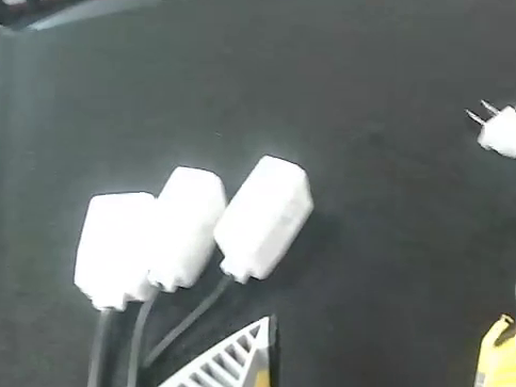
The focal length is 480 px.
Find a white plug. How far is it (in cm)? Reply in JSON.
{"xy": [265, 214], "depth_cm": 21.5}
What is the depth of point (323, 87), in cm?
32.2
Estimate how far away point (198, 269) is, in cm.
22.6
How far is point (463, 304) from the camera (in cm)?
22.1
